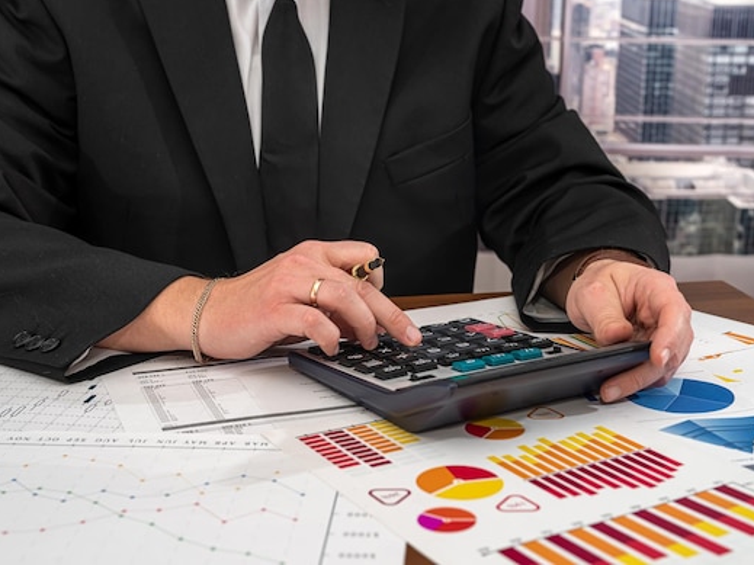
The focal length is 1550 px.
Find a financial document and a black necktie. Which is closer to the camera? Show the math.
Financial document: at (220, 397), depth ≈ 118.6 cm
Black necktie: at (288, 114), depth ≈ 157.5 cm
Depths: 118.6 < 157.5
Answer: financial document
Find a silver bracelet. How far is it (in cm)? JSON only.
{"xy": [199, 320], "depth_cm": 125.3}
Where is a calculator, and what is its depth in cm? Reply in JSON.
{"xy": [465, 371], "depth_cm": 113.5}
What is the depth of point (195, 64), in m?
1.55
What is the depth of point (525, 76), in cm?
170.1
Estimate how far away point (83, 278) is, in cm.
129.6
